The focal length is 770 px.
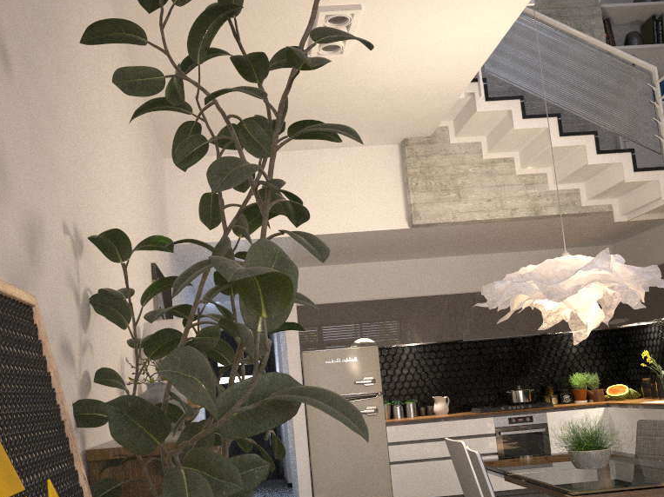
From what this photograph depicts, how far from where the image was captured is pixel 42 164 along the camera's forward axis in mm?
2357

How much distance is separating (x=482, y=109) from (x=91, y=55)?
12.5 feet

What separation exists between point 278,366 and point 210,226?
27.2 ft

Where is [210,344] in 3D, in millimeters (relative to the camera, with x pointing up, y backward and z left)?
(-293, -2323, 372)

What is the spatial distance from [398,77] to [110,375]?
148 inches

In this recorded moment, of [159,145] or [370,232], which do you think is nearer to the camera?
[159,145]

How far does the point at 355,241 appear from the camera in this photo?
7.76 meters

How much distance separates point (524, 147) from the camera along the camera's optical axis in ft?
23.7

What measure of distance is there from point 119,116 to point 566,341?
21.6 feet

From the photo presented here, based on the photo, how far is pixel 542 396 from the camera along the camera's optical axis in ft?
29.6

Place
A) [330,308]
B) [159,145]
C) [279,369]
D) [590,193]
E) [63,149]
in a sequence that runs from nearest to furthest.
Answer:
[63,149], [159,145], [590,193], [330,308], [279,369]

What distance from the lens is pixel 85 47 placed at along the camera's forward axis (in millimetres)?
3348

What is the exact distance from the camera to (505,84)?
24.6 feet

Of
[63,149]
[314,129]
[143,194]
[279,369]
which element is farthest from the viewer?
[279,369]

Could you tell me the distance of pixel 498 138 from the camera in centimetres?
704

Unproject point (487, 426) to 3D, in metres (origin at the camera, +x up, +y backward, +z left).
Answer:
(-1.93, -8.34, -1.68)

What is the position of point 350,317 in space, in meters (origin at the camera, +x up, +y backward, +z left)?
(-0.78, -8.64, -0.20)

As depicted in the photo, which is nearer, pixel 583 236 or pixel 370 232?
pixel 370 232

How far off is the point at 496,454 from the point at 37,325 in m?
7.23

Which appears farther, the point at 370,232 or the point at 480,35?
the point at 370,232

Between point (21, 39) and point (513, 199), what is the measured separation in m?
5.68

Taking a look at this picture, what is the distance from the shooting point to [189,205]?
7117 mm

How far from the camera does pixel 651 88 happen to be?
666 cm
